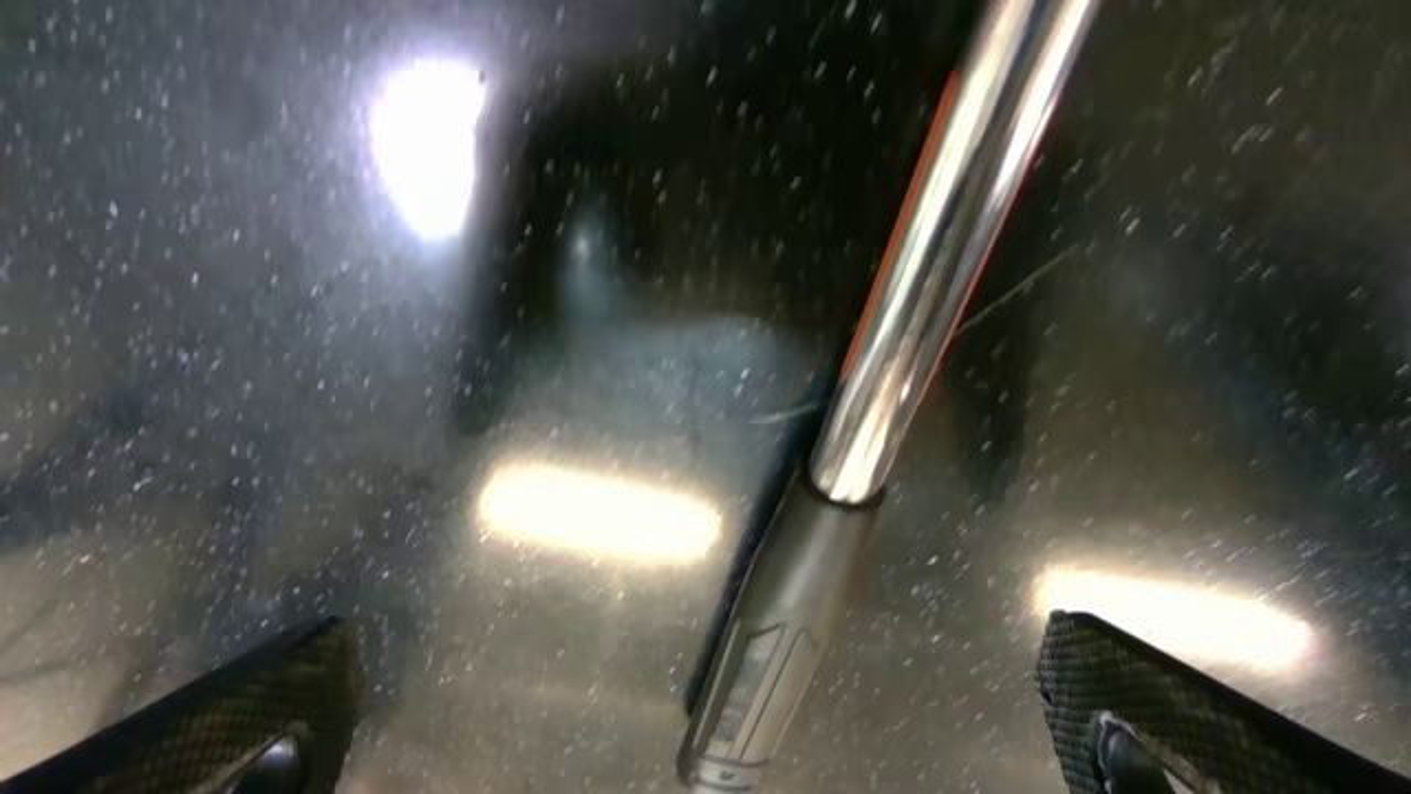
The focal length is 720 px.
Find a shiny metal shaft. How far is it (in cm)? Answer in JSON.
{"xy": [1026, 73], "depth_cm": 7.0}
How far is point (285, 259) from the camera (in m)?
0.093
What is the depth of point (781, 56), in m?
0.075
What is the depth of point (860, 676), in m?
0.129
